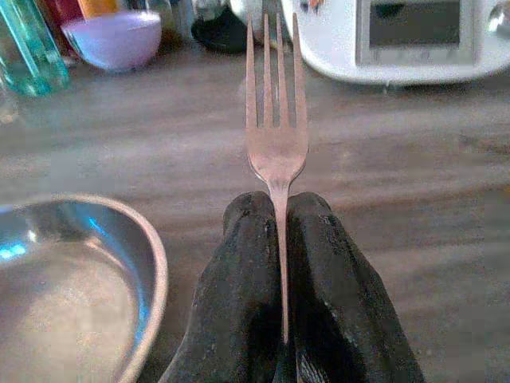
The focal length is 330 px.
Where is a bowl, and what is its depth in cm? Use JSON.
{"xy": [117, 45], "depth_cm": 44.1}
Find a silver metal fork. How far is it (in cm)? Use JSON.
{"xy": [276, 148], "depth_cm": 11.3}
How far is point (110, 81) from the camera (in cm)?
42.7
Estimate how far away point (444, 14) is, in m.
0.322
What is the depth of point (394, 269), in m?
0.170
